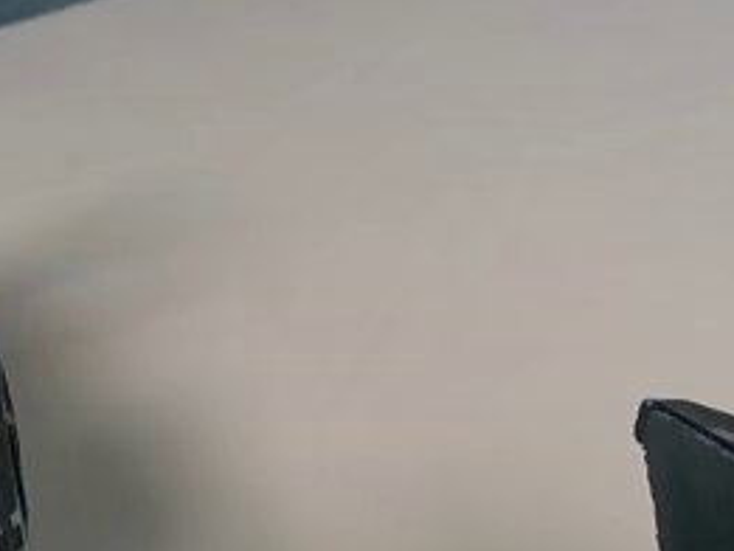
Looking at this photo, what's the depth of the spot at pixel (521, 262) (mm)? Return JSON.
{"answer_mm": 411}
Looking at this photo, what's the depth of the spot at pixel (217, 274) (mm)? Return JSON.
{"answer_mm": 436}
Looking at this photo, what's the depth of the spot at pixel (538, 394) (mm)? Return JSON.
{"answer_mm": 347}
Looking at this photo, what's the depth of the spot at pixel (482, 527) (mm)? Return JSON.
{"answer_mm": 302}
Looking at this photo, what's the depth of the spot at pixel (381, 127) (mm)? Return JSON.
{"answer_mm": 525}
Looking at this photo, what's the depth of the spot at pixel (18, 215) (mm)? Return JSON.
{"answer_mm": 506}
